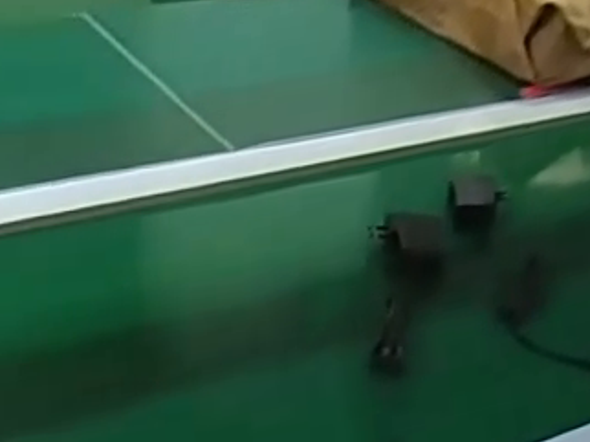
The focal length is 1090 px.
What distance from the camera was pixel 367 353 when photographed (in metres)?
0.795

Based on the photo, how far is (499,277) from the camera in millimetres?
911

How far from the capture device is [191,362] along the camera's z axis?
88.5 centimetres

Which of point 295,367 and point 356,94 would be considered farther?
point 356,94

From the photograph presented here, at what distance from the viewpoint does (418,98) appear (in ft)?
4.562

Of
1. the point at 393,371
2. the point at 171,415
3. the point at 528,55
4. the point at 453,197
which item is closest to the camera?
the point at 393,371

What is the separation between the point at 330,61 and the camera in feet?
4.953

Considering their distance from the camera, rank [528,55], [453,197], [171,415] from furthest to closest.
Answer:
[528,55] > [453,197] > [171,415]

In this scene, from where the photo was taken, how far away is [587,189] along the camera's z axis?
1438mm

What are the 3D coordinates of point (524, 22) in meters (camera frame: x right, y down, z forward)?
(0.264, -0.227, 1.250)

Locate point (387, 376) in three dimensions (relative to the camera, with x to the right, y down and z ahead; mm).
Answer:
(66, 112, 778)

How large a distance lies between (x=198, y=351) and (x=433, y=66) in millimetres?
634

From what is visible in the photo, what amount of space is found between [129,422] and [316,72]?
2.486 ft

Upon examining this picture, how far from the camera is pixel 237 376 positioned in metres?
0.855

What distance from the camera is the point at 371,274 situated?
36.39 inches

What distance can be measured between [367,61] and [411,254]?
0.599m

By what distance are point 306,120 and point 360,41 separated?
0.423 feet

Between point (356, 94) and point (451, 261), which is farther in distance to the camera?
point (356, 94)

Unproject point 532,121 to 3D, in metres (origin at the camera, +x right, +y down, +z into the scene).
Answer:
(0.250, -0.104, 1.145)

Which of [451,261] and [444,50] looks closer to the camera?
[451,261]

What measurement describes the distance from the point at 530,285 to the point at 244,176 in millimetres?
273

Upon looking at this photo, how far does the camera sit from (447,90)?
136.0 cm

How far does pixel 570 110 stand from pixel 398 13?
34.6cm
